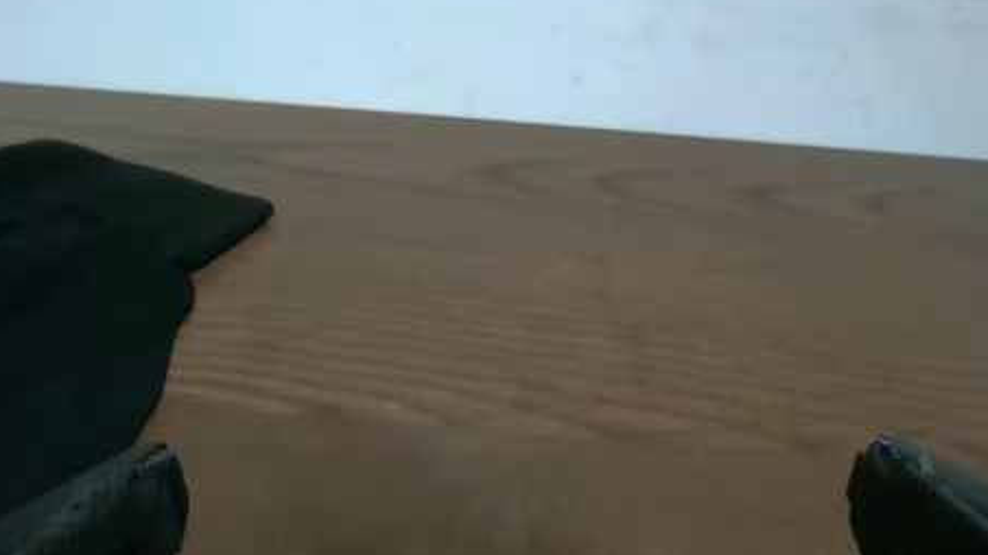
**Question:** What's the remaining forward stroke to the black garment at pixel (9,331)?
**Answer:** 212 mm

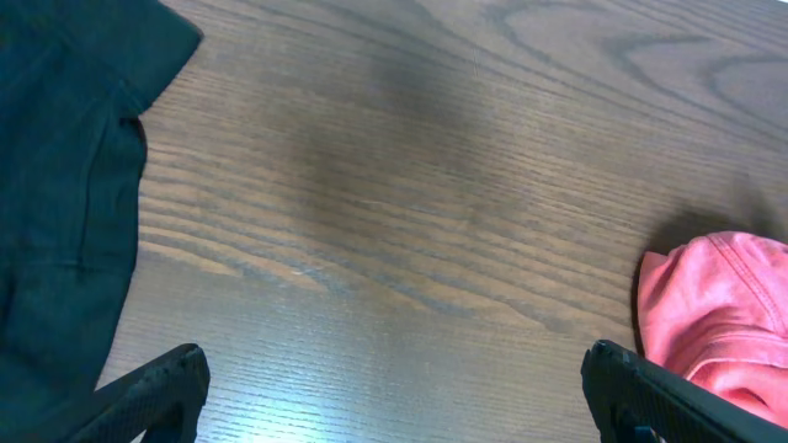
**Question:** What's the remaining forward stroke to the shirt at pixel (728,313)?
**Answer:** 144 mm

